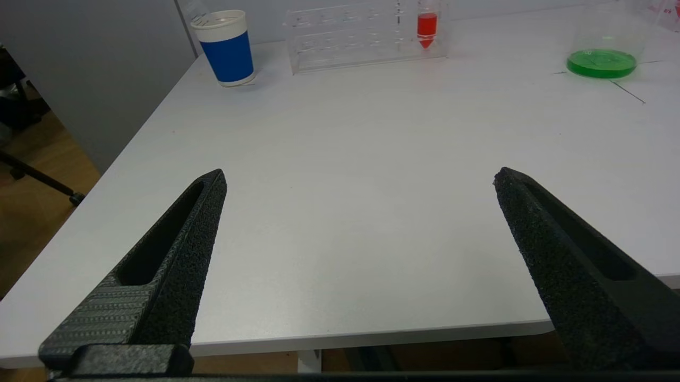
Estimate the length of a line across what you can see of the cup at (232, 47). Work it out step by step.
Physical size ≈ 6.6 cm
Edges: (204, 52), (249, 45)
Apparent size = √((249 − 204)² + (52 − 45)²) = 46 px
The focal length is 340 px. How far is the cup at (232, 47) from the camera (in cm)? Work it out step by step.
Depth = focal length × physical size ÷ apparent size = 340 × 6.6 ÷ 46 = 48.8 cm
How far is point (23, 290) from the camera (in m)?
0.276
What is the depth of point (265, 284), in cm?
25.3
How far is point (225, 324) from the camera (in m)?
0.231
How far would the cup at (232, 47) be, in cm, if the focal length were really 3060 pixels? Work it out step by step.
Depth = focal length × physical size ÷ apparent size = 3060 × 6.6 ÷ 46 = 439.0 cm
